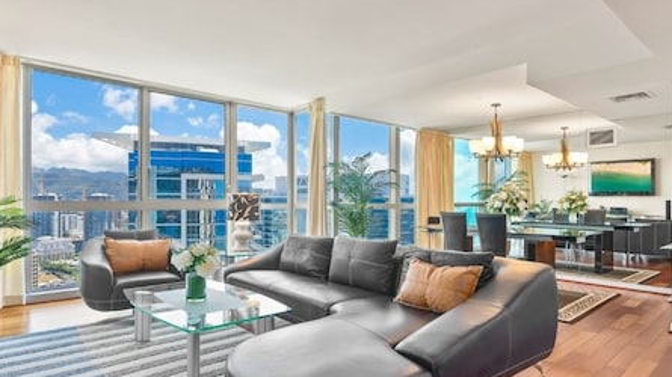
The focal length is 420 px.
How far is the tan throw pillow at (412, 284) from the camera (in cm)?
283.0
